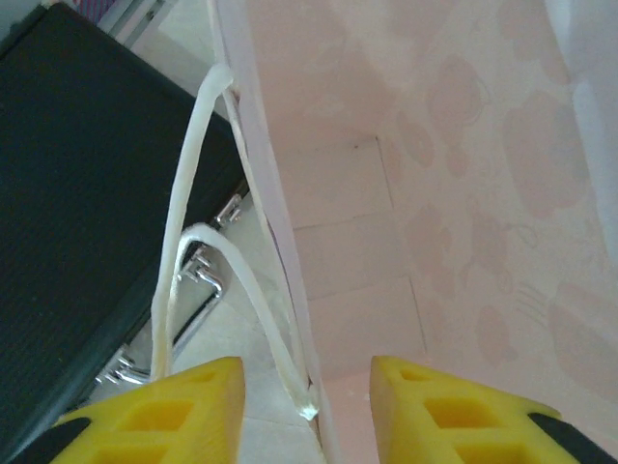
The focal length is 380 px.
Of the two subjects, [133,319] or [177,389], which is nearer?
[177,389]

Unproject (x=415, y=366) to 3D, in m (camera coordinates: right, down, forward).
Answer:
(0.024, 0.029, 0.082)

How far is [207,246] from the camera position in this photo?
1.002ft

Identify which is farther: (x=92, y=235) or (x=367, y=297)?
(x=367, y=297)

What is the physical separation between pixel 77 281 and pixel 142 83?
0.15 m

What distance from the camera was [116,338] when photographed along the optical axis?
0.862 feet

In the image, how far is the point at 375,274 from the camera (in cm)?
34.5

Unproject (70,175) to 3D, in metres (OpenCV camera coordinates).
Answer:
(-0.164, -0.041, 0.266)

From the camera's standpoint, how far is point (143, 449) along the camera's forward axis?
57 mm

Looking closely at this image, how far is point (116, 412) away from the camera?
6.5cm

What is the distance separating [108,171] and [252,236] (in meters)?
0.12

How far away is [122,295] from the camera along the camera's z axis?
10.17 inches

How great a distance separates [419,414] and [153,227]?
0.790ft

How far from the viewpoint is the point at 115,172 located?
0.881 ft

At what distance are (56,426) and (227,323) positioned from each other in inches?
10.63

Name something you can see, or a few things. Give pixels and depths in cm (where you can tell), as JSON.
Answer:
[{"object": "black case", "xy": [87, 193], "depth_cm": 26.5}, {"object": "bag wall", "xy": [290, 280]}]

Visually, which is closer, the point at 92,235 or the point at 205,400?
the point at 205,400

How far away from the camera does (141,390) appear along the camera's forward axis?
0.07m
